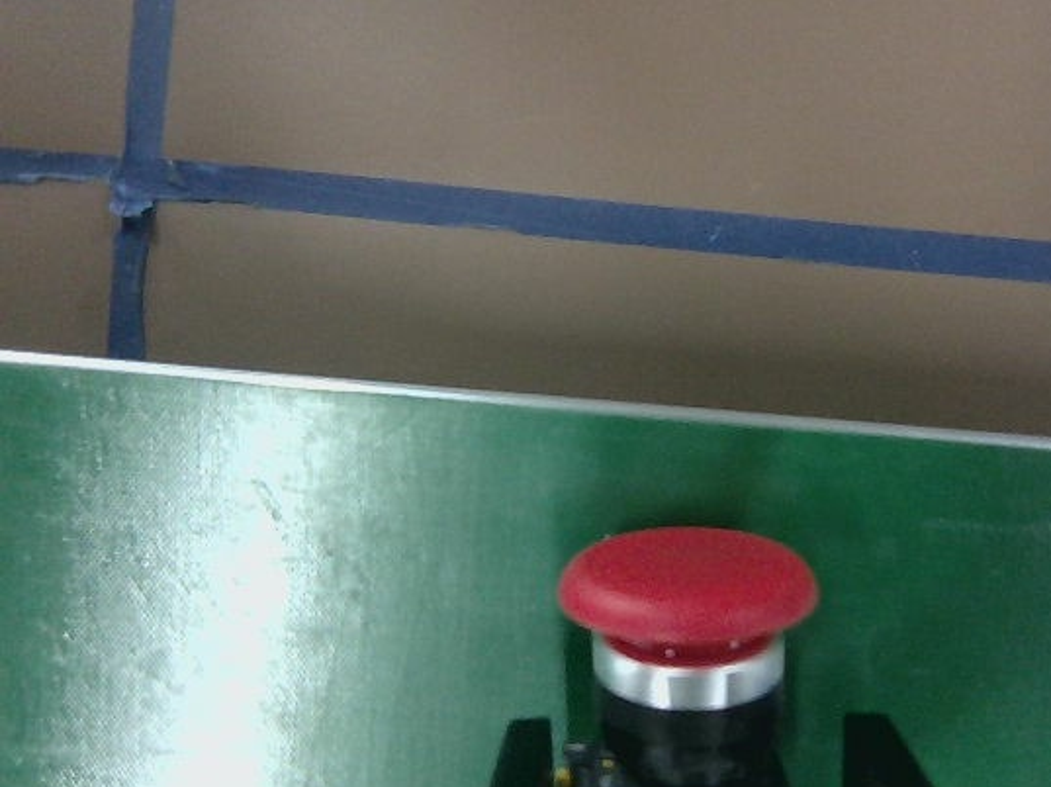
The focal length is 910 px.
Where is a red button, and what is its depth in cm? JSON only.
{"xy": [672, 594], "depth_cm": 13.8}
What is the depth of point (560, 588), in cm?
14.7
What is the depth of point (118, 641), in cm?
16.4
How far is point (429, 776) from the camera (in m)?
0.16
